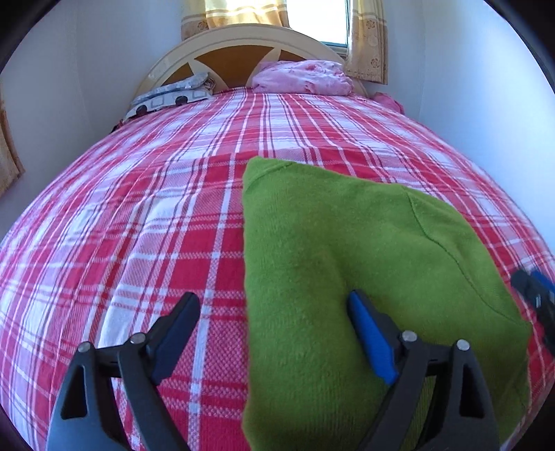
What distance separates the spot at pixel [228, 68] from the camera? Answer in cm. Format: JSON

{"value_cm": 106.9}

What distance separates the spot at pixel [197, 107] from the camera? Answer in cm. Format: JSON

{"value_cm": 77.7}

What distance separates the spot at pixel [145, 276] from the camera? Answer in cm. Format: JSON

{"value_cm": 15.6}

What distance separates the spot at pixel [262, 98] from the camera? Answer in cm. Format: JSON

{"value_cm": 76.8}

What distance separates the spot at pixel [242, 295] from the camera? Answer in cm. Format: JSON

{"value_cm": 14.3}

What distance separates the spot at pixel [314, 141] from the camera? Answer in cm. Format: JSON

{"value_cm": 34.6}

